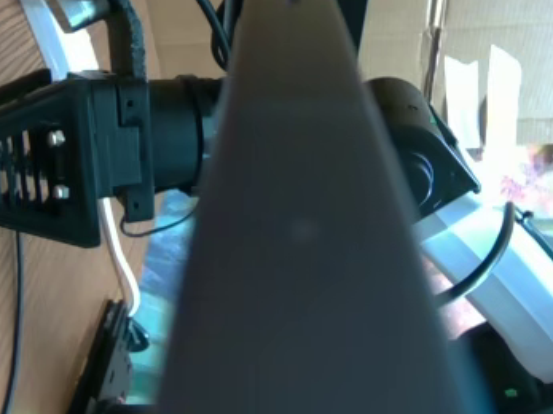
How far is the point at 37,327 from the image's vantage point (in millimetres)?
437

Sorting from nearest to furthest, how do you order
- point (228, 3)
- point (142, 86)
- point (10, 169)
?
1. point (10, 169)
2. point (142, 86)
3. point (228, 3)

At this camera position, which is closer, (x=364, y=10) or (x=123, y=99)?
(x=123, y=99)

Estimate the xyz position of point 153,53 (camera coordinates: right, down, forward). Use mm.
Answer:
(-195, -244, 804)

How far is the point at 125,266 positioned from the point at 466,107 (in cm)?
61.8

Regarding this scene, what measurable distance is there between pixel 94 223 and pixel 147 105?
5.7 cm

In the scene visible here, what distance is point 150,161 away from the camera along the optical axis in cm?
22.9

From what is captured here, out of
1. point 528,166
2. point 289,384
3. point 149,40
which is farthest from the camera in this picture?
point 528,166

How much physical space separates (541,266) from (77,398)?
421 millimetres

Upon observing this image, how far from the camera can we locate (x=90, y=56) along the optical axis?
0.498 m

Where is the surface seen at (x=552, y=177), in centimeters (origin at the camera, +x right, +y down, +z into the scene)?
(50.6, -5.5, 97.9)

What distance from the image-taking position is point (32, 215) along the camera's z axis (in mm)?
202

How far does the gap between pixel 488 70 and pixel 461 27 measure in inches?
3.61

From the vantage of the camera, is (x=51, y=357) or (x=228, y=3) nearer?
(x=228, y=3)

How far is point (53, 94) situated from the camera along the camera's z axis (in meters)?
0.192

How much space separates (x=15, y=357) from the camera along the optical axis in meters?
0.400

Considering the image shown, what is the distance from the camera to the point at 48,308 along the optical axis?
0.456 metres

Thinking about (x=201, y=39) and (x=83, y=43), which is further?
(x=201, y=39)

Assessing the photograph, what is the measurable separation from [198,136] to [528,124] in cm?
80.7

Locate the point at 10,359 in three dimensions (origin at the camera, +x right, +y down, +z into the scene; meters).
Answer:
(-0.210, 0.120, 0.396)

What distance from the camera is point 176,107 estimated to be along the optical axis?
0.832 ft

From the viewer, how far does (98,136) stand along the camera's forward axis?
20.3 centimetres

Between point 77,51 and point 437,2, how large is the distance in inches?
21.48
